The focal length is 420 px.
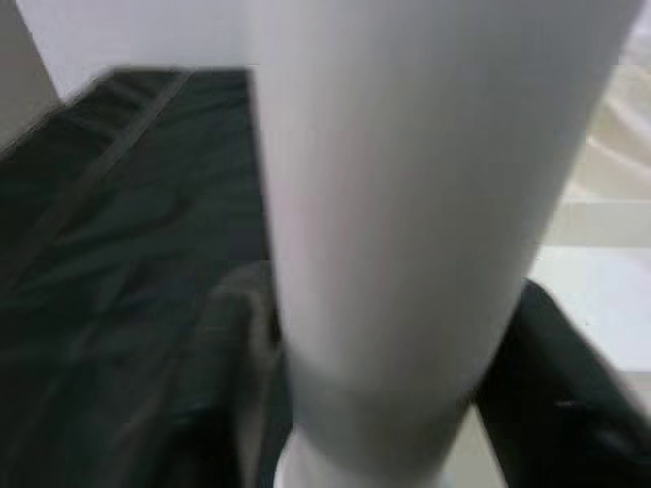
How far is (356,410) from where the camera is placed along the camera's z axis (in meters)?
0.063

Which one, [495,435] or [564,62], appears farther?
[495,435]

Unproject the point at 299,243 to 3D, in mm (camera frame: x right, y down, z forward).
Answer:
(-4, 0, 54)

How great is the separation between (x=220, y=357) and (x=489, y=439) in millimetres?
46

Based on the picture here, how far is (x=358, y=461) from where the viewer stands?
0.072 meters

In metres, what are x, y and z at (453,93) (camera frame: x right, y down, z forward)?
(0.012, -0.015, 0.040)

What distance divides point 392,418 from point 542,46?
53 millimetres

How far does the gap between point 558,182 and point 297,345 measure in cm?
4.2

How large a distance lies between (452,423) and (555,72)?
55 mm

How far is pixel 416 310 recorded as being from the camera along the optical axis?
0.052m

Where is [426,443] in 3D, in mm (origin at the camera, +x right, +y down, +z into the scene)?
(17, 34, 69)

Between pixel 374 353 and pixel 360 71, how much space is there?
0.035 m

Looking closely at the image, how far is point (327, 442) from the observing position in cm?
7.2

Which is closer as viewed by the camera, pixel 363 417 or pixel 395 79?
pixel 395 79

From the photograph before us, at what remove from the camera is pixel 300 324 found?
0.060 m

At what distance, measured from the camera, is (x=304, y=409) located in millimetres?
72

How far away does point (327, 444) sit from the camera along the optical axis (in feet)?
0.238

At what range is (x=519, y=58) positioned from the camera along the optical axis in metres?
0.038

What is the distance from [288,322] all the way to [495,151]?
0.123ft

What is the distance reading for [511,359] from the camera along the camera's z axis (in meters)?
0.063

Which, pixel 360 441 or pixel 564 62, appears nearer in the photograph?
pixel 564 62
